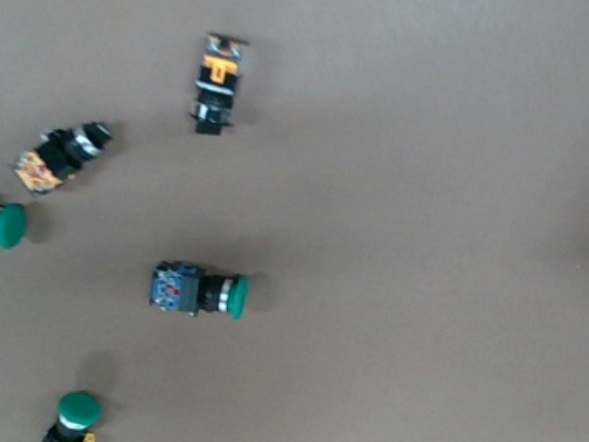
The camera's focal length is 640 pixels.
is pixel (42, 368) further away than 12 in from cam yes
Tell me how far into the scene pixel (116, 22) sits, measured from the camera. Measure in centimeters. Its depth is about 51.5 cm.
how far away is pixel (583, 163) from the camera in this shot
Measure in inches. Estimated at 20.5 in.
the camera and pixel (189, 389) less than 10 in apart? no
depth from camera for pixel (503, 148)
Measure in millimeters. Approximately 523 mm.
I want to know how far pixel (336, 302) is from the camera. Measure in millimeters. 567 mm from the camera.
